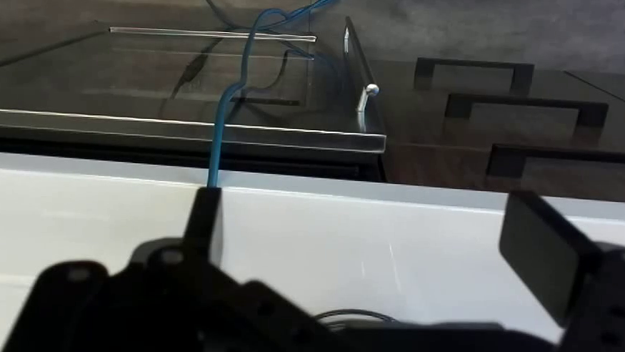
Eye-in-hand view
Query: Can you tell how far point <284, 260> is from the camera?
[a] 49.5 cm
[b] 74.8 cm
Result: [a]
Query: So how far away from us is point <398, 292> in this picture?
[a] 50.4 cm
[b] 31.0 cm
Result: [a]
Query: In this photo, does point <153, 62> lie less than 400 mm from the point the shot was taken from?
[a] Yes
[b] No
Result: [b]
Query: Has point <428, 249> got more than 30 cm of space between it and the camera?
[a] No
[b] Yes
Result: [b]
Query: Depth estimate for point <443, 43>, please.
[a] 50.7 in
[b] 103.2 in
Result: [a]
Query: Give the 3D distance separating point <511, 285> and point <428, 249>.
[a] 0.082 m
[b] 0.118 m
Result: [a]
